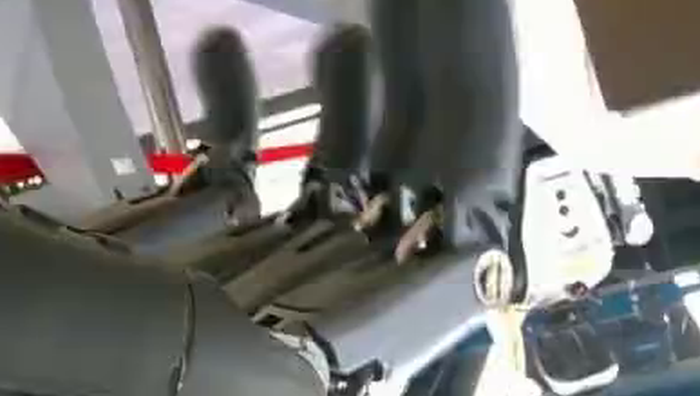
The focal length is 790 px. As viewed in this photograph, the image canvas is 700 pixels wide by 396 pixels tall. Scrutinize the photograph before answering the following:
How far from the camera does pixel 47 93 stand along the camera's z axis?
53.35 inches

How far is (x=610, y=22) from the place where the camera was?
0.827 ft

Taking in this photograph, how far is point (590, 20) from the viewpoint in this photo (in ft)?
0.835

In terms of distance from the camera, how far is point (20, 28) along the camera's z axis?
1.365 meters
